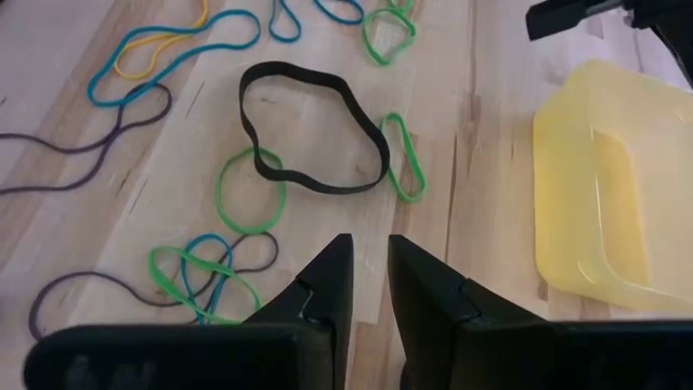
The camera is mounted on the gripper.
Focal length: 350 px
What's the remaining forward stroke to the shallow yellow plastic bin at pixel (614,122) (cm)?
24.2 centimeters
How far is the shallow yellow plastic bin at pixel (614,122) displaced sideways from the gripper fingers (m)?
0.247 meters right
